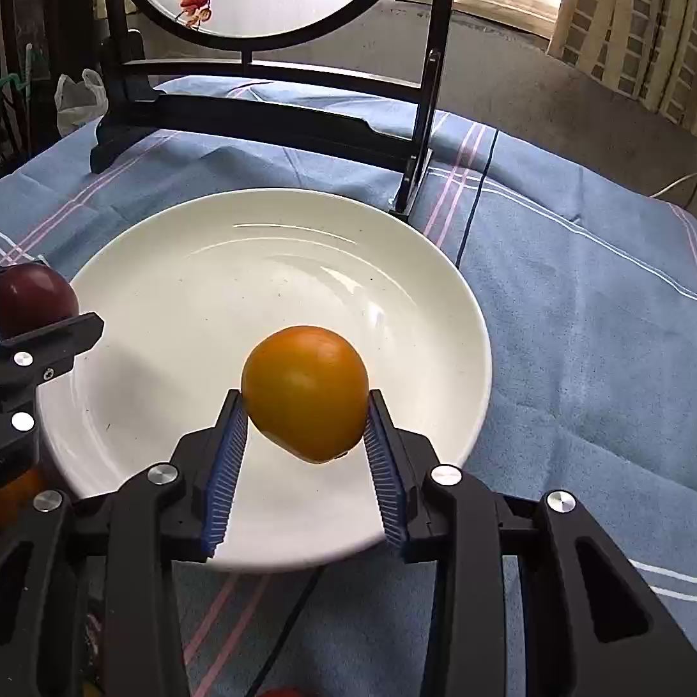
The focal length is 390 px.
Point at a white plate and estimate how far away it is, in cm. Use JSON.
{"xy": [184, 291], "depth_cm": 25.7}
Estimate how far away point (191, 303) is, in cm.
25.0
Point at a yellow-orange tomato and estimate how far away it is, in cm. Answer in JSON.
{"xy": [305, 378], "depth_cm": 10.2}
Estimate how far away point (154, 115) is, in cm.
39.4
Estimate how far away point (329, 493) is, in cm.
16.8
